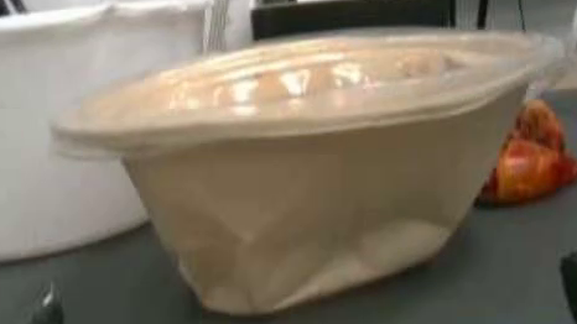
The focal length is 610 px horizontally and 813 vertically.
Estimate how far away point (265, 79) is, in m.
0.292
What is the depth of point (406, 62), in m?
0.304
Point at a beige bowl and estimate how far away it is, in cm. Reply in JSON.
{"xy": [289, 196], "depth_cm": 20.0}
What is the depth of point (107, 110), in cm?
24.5
